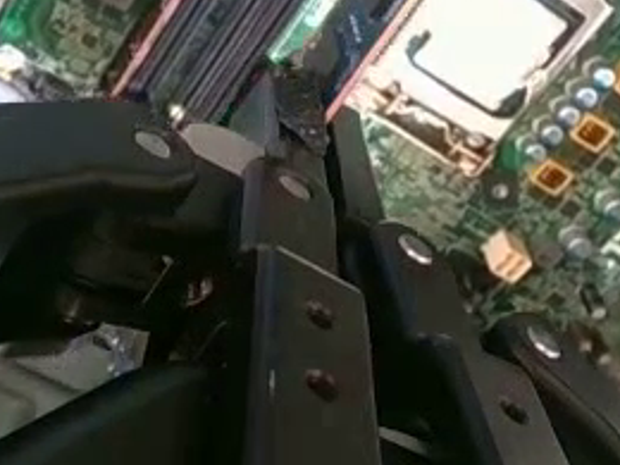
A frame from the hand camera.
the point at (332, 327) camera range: 3.7 inches
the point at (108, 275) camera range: 4.3 inches
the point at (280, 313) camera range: 3.6 inches
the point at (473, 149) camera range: 11.3 inches
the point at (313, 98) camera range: 6.2 inches
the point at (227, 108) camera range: 10.7 inches
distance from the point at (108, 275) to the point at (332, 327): 1.2 inches
